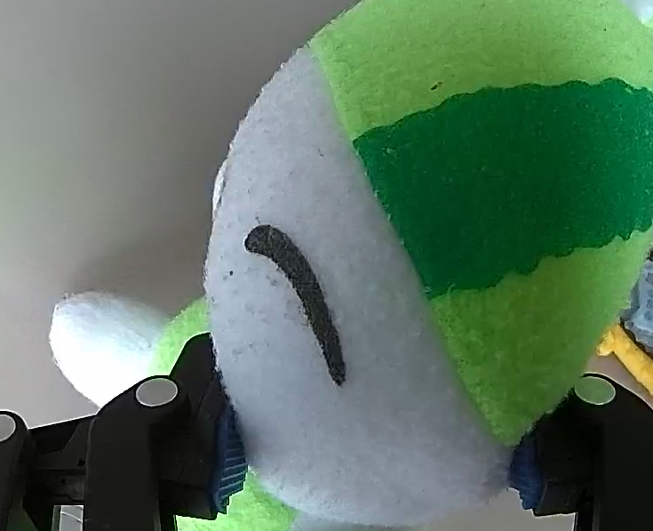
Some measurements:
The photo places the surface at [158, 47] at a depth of 0.16 m.
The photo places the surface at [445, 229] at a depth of 0.07 m.
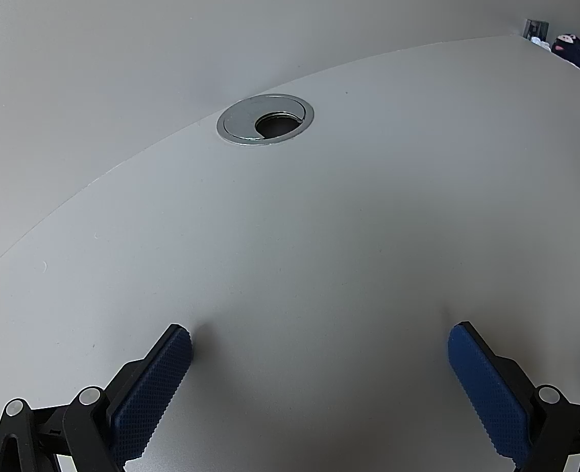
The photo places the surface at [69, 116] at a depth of 0.15 m.
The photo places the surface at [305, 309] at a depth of 0.12 m.
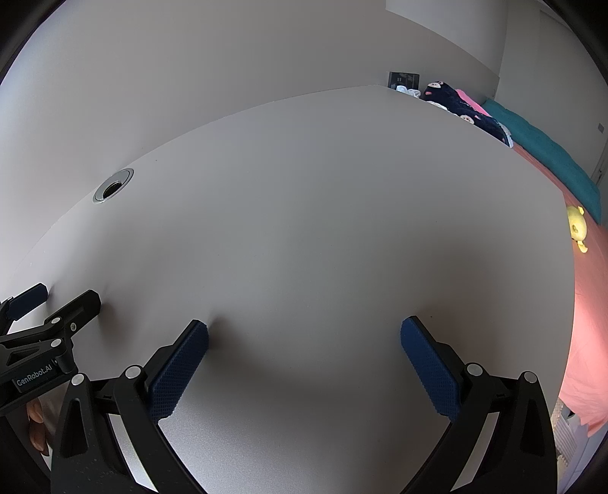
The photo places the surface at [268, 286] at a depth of 0.13 m.
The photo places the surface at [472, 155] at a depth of 0.23 m.
